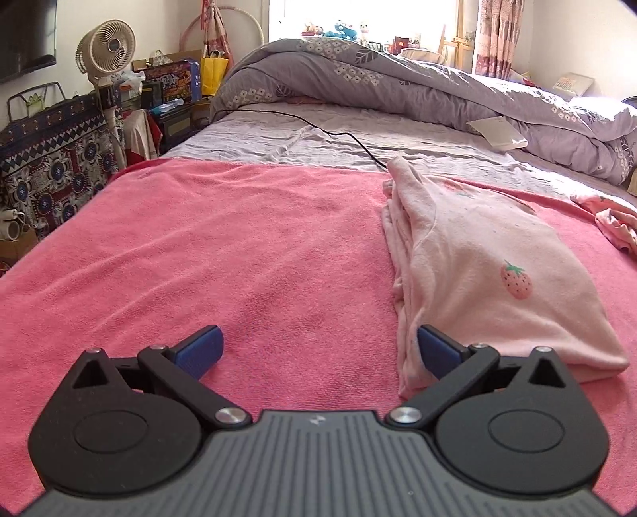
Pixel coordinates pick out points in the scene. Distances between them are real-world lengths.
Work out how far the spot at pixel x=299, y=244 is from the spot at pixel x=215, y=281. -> My estimate is 77 millimetres.
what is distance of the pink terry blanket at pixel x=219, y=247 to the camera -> Looks like 230 millimetres.
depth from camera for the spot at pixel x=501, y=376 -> 79 millimetres from the camera.
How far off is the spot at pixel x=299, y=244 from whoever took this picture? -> Close to 241 millimetres.
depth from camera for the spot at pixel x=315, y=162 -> 426 millimetres, roughly.
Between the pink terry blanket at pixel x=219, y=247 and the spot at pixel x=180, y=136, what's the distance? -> Roughly 1750 millimetres.
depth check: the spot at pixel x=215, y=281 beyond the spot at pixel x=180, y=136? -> No.
